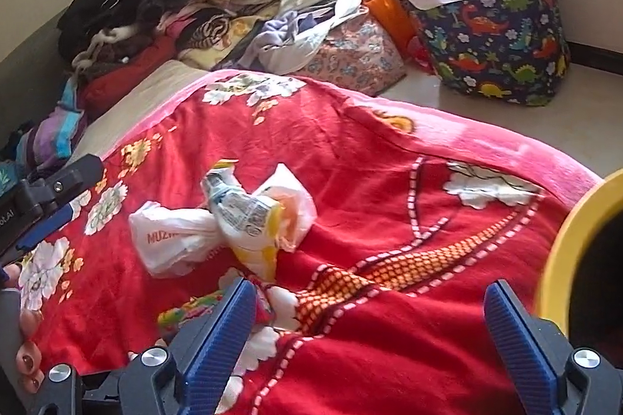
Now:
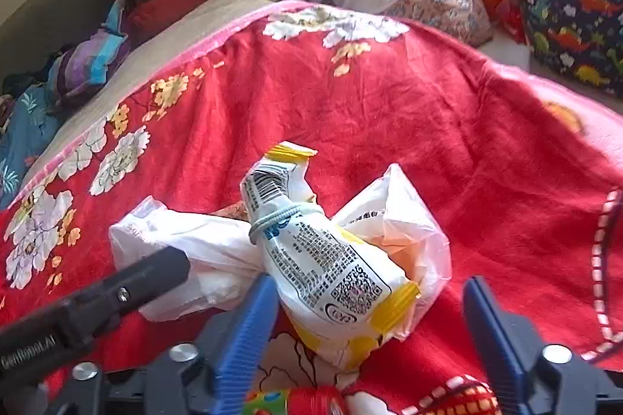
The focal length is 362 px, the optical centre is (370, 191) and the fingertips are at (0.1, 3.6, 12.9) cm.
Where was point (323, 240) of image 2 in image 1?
[242, 199]
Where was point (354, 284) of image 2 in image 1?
[256, 212]
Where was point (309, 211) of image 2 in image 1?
[236, 189]
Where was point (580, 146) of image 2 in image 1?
[400, 136]
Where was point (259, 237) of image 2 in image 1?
[212, 205]
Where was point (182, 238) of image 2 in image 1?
[169, 218]
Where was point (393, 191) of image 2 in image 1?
[279, 174]
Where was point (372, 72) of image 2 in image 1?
[277, 118]
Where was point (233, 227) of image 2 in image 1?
[199, 212]
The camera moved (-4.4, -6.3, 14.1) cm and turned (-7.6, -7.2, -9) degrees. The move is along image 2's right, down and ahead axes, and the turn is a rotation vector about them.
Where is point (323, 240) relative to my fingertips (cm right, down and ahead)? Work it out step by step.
Same point in image 1: (242, 199)
Lens distortion: small
With the camera's turn undone = (242, 199) rotated by (7.6, 7.2, 9) degrees = (294, 135)
Disparity in y = 135 − 240 = -105 px
Pixels from centre = 135 − 191 = -56 px
Depth = (focal length × move down − pixels from centre × move ahead) / disparity = (362 × (-6.3) − (-56) × 14.1) / (-105) = (-2280.6 − (-789.6)) / (-105) = -1491 / (-105) = 14.2 cm
Right of the camera = (x − centre x) × depth / focal length = (323 − 370) × 14.2 / 362 = -1.8 cm
Down from the camera = (y − centre y) × depth / focal length = (240 − 191) × 14.2 / 362 = 1.9 cm
Offset = (right, down, depth) − fingertips = (-1.8, 1.9, 14.2) − (0.1, 3.6, 12.9) = (-1.9, -1.7, 1.3) cm
Between the fingers? no
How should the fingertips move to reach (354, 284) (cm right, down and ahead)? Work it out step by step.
Same point in image 1: (256, 212)
Lens distortion: small
With the camera's turn undone = (256, 212) rotated by (7.6, 7.2, 9) degrees = (306, 150)
Disparity in y = 150 − 284 = -134 px
Pixels from centre = 150 − 191 = -41 px
Depth = (focal length × move down − pixels from centre × move ahead) / disparity = (362 × (-6.3) − (-41) × 14.1) / (-134) = (-2280.6 − (-578.1)) / (-134) = -1702.5 / (-134) = 12.7 cm
Right of the camera = (x − centre x) × depth / focal length = (354 − 370) × 12.7 / 362 = -0.6 cm
Down from the camera = (y − centre y) × depth / focal length = (284 − 191) × 12.7 / 362 = 3.3 cm
Offset = (right, down, depth) − fingertips = (-0.6, 3.3, 12.7) − (0.1, 3.6, 12.9) = (-0.7, -0.3, -0.2) cm
Between the fingers? yes
